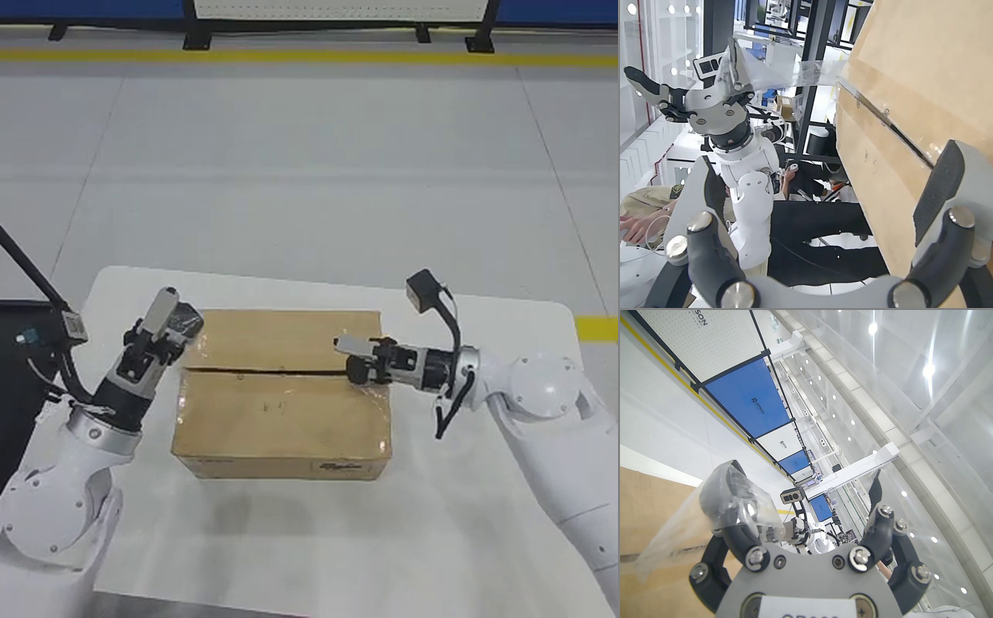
Estimate the camera's range to pixel (747, 218). No need to be exact. Say it as you would aloud.

Four hundred eighty-three millimetres

How far does pixel (992, 155) lie from the point of view of this shot? No need to be exact. Say it as you would aloud.

One hundred one millimetres

how far is it pixel (747, 218) to pixel (974, 239)
No need to be exact. Say it as you would aloud.

Four hundred fifty-eight millimetres

